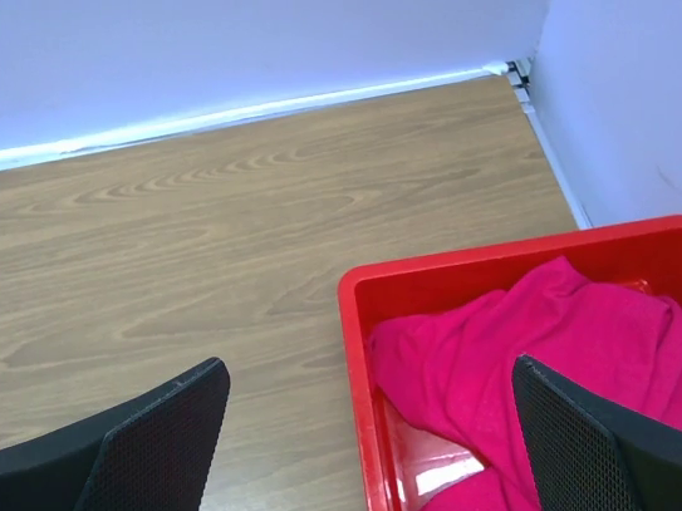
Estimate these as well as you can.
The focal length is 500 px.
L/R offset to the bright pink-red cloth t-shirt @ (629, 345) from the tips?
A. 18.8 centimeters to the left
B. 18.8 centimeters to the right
B. 18.8 centimeters to the right
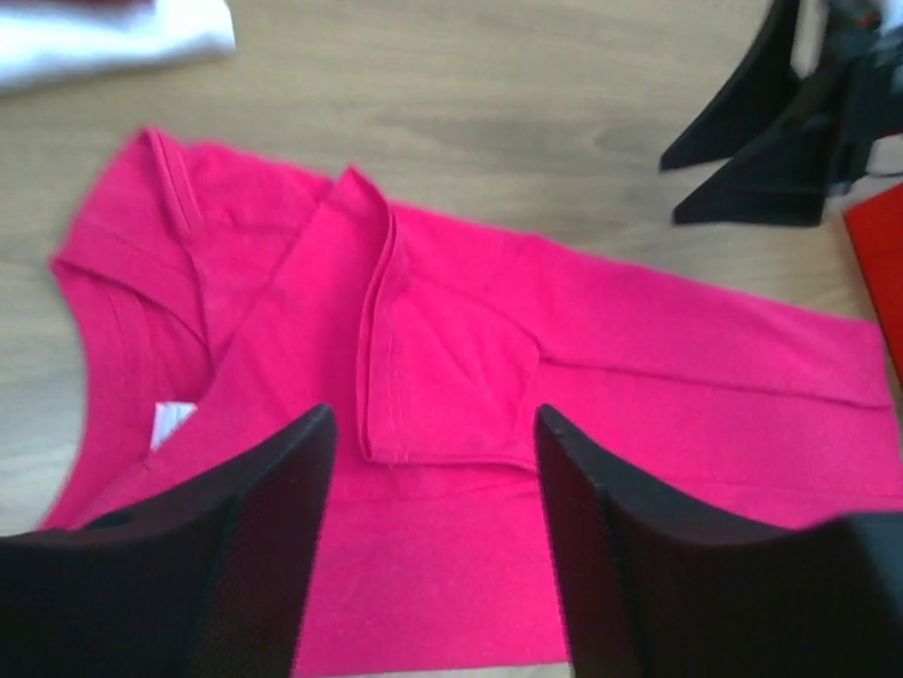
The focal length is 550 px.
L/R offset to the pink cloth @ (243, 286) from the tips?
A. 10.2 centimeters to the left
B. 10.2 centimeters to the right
A. 10.2 centimeters to the left
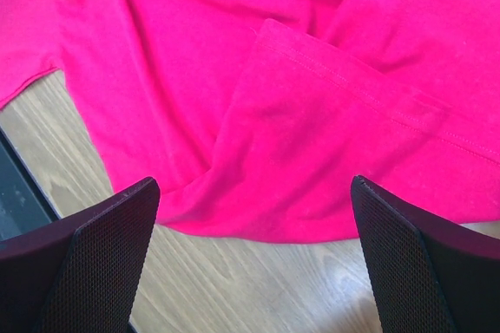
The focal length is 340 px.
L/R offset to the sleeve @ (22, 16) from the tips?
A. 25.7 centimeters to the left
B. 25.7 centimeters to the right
A. 25.7 centimeters to the left
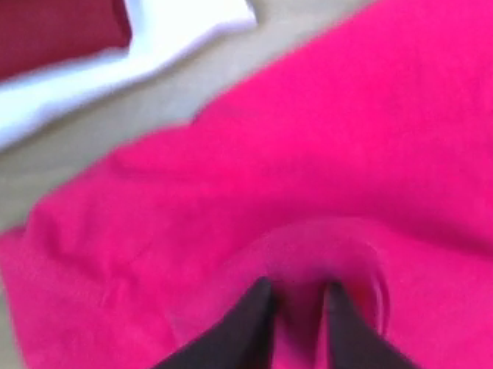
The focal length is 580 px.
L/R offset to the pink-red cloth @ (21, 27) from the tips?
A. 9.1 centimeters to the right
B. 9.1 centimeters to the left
B. 9.1 centimeters to the left
